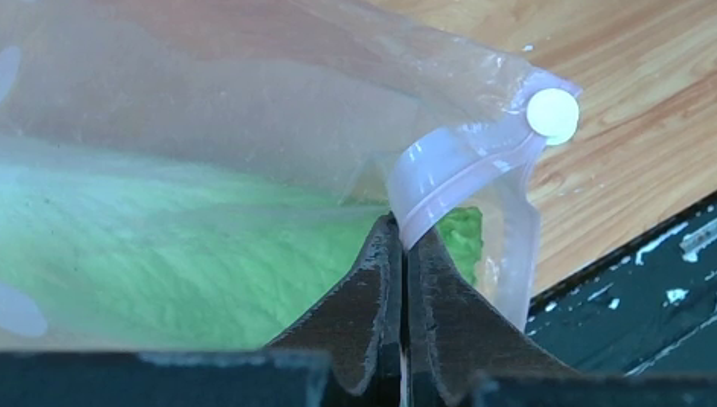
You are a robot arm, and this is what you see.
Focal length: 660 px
Q: I'd like to know how much farther the spot at pixel <585, 282> is than the spot at pixel <238, 384> from where the camera is. (in m) Leave out the unit.
A: 0.367
Q: Looking at this photo, what's the depth of the spot at pixel <500, 12>? (in m) Leave out the unit.
A: 0.394
Q: Distance from camera: which is greater, the spot at pixel <592, 272> or the spot at pixel <361, 366>?
A: spot at pixel <592, 272>
Q: Give me the depth of the spot at pixel <492, 3>. (in m) Leave out the unit.
A: 0.394
Q: Please estimate how far the spot at pixel <238, 384> lies from the spot at pixel <585, 282>. (in m) Leave out the unit.
A: 0.397
Q: Find the depth of the spot at pixel <370, 342>. (in m) Leave out the unit.
A: 0.083
Q: Between the spot at pixel <492, 3> and the spot at pixel <592, 272>, how far is it? (in m) Leave out the unit.
A: 0.178
